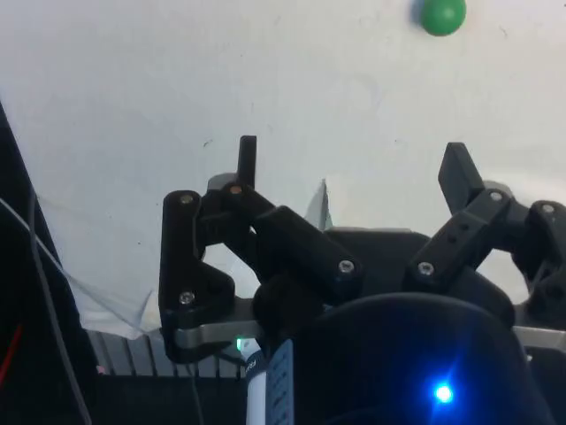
The point at <523, 169> lies at roughly 67 cm from the camera.
The camera sees the point at <117, 14> at a depth of 54 cm.
In this image, the depth of the point at <492, 41> is roughly 55 cm.
From the camera's viewpoint, the farther of the point at <149, 312> and the point at <462, 105> is the point at <149, 312>.
